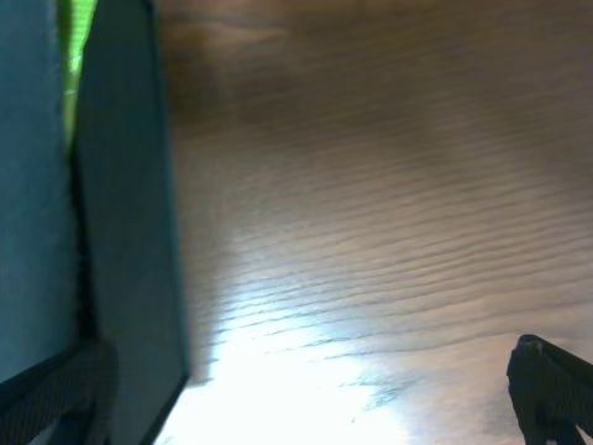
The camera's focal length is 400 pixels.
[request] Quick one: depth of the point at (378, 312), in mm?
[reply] 200 mm
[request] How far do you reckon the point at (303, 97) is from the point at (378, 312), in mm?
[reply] 113 mm
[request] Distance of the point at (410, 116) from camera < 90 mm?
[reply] no
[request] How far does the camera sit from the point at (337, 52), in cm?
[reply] 19.3 cm
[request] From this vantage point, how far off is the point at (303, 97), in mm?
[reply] 194 mm
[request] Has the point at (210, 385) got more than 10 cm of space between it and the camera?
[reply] yes
